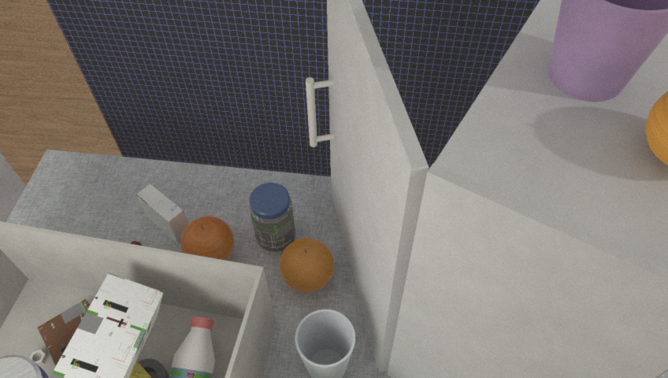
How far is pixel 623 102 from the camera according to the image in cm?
46.1

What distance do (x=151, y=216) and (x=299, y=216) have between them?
0.241 meters

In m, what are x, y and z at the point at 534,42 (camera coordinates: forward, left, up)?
(0.506, -0.179, 0.130)

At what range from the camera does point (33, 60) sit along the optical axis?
8.049 ft

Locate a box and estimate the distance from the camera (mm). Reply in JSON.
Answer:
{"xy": [163, 212], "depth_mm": 874}

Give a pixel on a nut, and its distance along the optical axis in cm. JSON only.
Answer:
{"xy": [38, 353], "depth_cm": 80.3}

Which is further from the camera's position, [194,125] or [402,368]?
[194,125]

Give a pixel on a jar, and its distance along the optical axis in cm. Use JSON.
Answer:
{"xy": [272, 216], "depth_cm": 82.5}

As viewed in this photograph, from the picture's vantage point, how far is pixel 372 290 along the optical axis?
714 mm

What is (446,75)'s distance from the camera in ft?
3.402

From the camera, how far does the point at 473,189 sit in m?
0.410

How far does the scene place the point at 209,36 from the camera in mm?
1034

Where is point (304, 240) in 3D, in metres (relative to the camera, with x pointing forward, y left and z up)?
(0.839, 0.044, -0.076)

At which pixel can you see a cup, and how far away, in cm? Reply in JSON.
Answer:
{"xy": [325, 343], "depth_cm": 79.5}

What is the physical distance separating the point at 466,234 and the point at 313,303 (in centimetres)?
44.8

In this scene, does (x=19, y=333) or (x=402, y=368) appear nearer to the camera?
(x=402, y=368)

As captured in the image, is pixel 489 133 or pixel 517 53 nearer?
pixel 489 133

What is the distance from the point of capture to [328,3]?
655mm

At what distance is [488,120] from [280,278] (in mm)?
513

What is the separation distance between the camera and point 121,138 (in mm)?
1311

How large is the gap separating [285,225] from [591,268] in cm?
52.3
